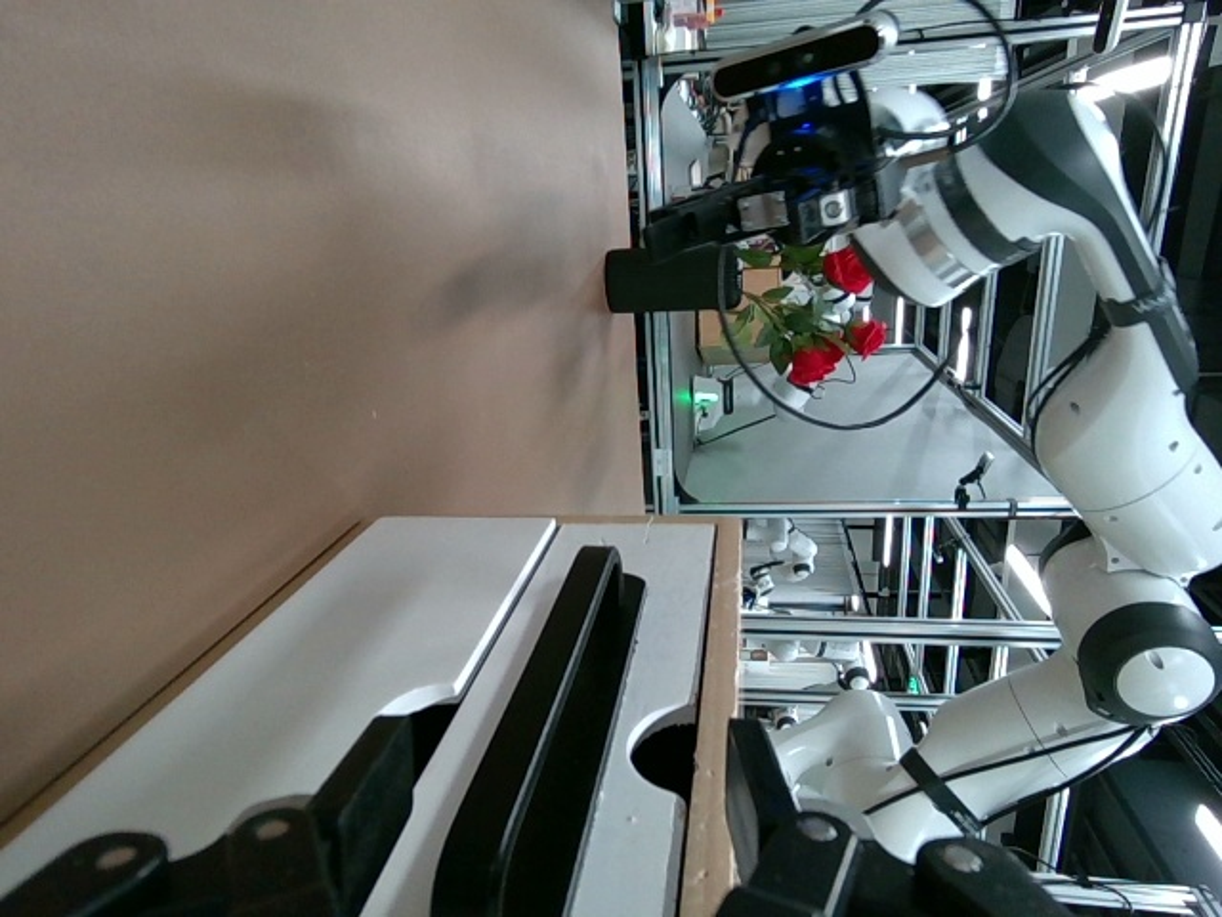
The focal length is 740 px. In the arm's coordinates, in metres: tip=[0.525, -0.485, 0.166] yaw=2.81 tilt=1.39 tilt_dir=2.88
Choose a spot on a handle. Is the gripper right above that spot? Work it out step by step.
Handle: at (554, 709)
Spot straight below the gripper: left of the picture
Offset right in the picture: about 0.051 m
Offset up in the picture: about -0.010 m
Picture right, in the arm's axes = (cos(yaw), sin(yaw)) = (cos(2.81), sin(2.81)) = (-0.946, 0.326)
Picture up, in the arm's axes = (-sin(yaw), cos(yaw)) = (-0.326, -0.946)
Move = offset right * picture right + offset up * picture up = 0.051 * (-0.946, 0.326) + (-0.010) * (-0.326, -0.946) = (-0.045, 0.026) m
New position = tip + move = (0.525, -0.485) + (-0.045, 0.026) = (0.480, -0.459) m
Length of the move = sqrt((-0.045)^2 + 0.026^2) = 0.052 m
Lined up (within 0.02 m)? 0.052 >= 0.02, so no
